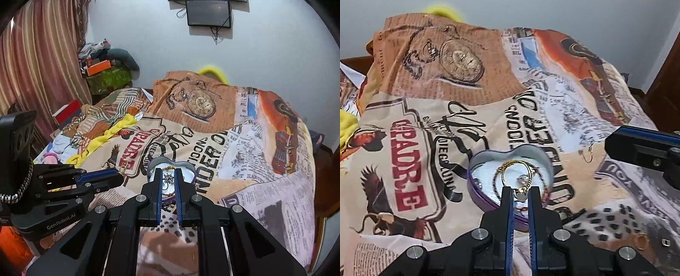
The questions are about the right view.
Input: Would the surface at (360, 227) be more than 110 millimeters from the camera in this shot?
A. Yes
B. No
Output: A. Yes
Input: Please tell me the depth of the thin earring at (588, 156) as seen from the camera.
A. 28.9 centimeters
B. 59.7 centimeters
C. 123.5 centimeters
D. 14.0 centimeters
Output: A. 28.9 centimeters
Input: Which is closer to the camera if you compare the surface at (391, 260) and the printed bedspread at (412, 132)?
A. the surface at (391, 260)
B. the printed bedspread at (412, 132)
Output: A. the surface at (391, 260)
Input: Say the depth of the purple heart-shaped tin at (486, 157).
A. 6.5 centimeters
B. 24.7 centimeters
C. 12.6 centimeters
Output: B. 24.7 centimeters
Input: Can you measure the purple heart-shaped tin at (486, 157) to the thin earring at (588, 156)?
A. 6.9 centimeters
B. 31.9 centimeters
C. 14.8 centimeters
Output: C. 14.8 centimeters
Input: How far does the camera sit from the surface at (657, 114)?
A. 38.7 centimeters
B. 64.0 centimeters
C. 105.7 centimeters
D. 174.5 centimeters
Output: D. 174.5 centimeters
